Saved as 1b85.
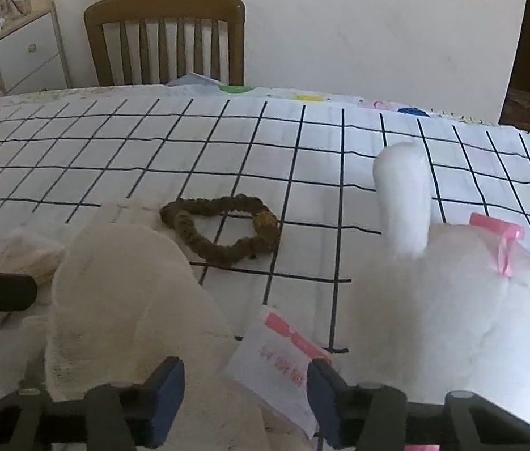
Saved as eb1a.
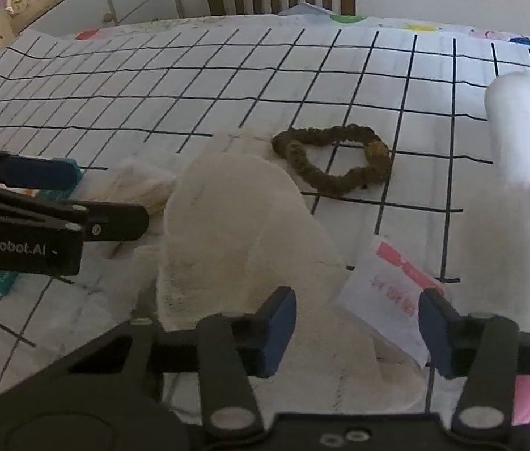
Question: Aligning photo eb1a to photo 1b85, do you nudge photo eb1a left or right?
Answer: Left.

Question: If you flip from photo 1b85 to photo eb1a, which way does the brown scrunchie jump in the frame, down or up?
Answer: Up.

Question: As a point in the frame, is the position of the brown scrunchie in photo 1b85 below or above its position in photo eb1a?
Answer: Below.

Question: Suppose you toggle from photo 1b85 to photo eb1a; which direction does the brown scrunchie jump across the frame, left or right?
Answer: Right.

